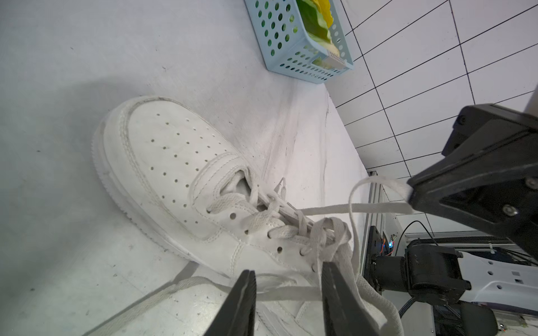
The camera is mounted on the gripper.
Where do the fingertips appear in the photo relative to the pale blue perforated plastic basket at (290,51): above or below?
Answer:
below
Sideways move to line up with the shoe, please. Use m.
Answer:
0.063 m to the left
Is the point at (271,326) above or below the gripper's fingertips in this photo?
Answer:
below
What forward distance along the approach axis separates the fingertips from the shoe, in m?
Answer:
0.039 m
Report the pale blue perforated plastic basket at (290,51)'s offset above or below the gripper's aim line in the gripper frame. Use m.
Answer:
0.106 m up
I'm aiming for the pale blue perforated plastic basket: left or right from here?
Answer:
right
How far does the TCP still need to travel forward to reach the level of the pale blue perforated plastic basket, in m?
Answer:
0.246 m
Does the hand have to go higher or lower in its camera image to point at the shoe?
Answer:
up
